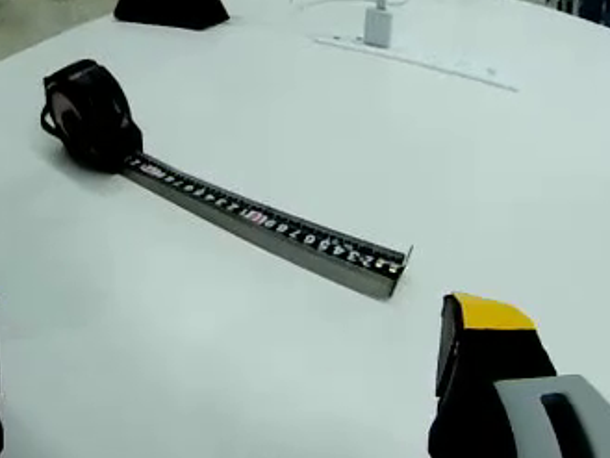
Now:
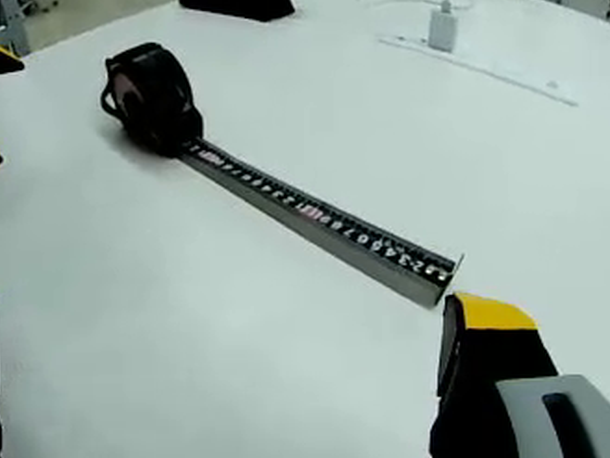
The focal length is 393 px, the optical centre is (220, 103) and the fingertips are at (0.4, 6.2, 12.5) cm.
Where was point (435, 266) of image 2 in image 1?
[385, 260]
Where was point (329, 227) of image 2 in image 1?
[274, 230]
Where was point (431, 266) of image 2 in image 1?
[380, 259]
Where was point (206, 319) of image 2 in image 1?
[163, 331]
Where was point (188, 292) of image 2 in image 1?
[142, 305]
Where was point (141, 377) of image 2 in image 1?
[107, 392]
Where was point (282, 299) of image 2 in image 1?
[236, 305]
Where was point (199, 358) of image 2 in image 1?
[161, 369]
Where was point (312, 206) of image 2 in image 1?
[256, 211]
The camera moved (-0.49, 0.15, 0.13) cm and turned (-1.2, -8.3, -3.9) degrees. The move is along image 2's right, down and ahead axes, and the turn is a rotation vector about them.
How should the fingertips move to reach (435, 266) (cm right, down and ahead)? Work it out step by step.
Match in image 1: (385, 260)
Lens distortion: too large to triangulate
Depth by eye ≈ 18.9 cm
Right of the camera ≈ 12.5 cm
Down from the camera ≈ 9.5 cm
Offset = (right, down, depth) - fingertips = (12.5, 9.5, 18.9) - (0.4, 6.2, 12.5) = (12.1, 3.3, 6.4) cm
Between the fingers? no
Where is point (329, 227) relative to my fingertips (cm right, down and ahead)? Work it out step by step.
Match in image 1: (274, 230)
Lens distortion: small
Without the rotation = (274, 230) rotated by (1.2, 8.3, 3.9) degrees = (324, 230)
Shift in x = 324 - 329 = -5 px, too small to triangulate
Depth by eye ≈ 23.5 cm
Right of the camera ≈ 6.9 cm
Down from the camera ≈ 7.9 cm
Offset = (right, down, depth) - fingertips = (6.9, 7.9, 23.5) - (0.4, 6.2, 12.5) = (6.5, 1.7, 11.0) cm
Between the fingers? no
